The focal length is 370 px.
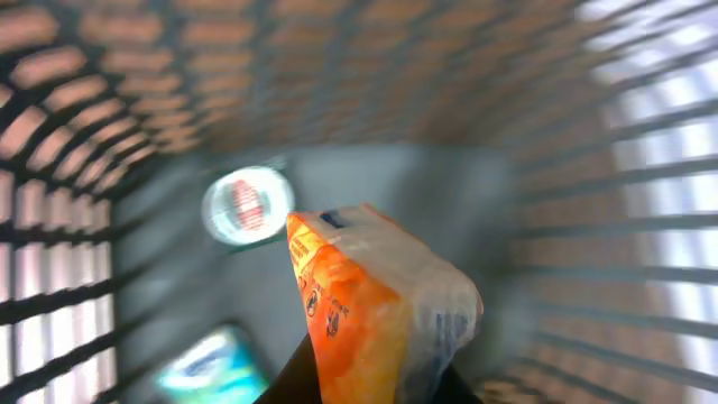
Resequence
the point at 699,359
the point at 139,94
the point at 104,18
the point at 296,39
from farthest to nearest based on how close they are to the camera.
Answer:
1. the point at 699,359
2. the point at 139,94
3. the point at 296,39
4. the point at 104,18

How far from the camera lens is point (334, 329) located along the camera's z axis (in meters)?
0.066

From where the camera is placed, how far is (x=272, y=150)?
12.02 inches

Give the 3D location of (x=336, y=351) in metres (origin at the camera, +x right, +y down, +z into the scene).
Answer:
(-0.004, 0.026, 0.064)

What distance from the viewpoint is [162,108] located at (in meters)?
0.214

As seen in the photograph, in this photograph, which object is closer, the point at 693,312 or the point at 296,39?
the point at 296,39

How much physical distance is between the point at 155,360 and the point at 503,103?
0.322 m

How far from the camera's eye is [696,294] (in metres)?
0.228

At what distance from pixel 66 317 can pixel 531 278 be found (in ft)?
1.177

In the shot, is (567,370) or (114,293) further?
(567,370)

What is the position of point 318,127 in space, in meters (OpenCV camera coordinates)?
(-0.033, -0.057, 0.274)

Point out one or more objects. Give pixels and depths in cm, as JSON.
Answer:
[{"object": "teal packet", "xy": [208, 365], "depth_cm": 25.7}]

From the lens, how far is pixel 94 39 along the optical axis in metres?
0.151

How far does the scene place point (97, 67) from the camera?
6.63 inches

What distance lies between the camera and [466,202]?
0.368m

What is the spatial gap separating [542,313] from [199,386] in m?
0.294

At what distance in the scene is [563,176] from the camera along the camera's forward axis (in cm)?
30.7

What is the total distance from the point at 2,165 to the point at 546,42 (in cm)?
27.5
